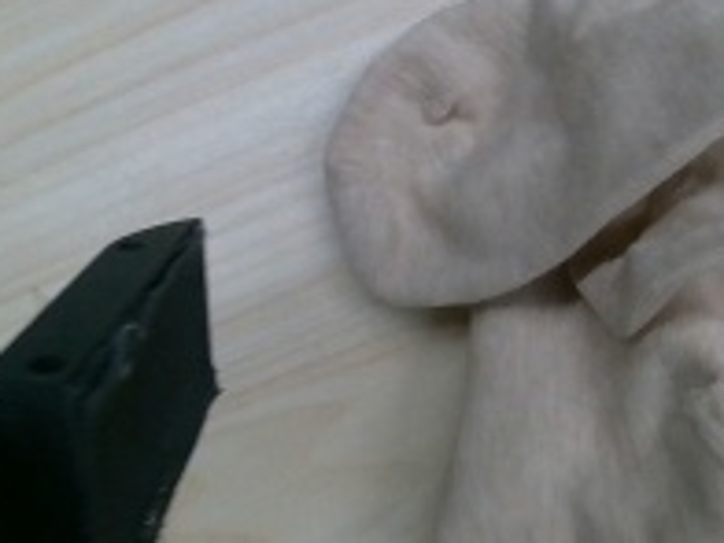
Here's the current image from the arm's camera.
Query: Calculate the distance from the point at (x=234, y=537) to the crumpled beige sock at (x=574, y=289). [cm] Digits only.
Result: 10.0
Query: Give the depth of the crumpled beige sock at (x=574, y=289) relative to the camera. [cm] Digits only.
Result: 17.9
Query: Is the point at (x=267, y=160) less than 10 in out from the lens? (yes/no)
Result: Yes.
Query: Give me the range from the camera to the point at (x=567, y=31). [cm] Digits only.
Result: 18.2
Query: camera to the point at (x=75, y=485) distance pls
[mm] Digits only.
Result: 70
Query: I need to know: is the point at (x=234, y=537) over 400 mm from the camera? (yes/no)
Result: No.
